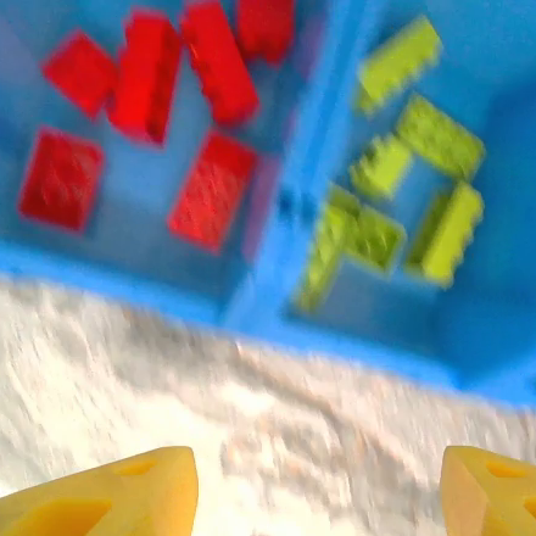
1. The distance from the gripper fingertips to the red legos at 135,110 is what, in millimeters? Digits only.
235
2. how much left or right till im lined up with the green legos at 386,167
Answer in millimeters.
right by 43
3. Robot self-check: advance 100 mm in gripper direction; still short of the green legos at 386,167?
Yep
